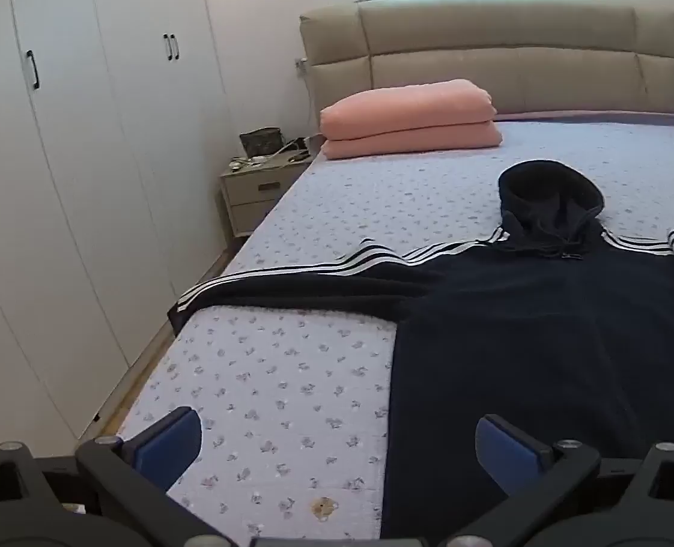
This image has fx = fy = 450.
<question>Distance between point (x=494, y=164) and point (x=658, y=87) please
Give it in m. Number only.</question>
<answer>1.37</answer>
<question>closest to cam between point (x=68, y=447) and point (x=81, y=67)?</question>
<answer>point (x=68, y=447)</answer>
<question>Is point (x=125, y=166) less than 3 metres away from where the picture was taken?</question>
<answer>Yep</answer>
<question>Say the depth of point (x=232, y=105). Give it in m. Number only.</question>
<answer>2.36</answer>
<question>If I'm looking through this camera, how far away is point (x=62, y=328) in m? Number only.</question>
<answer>1.14</answer>
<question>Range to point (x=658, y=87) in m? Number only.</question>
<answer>1.68</answer>
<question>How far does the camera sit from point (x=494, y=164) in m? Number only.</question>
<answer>1.22</answer>
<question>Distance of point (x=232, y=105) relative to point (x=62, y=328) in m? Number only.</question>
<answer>1.65</answer>
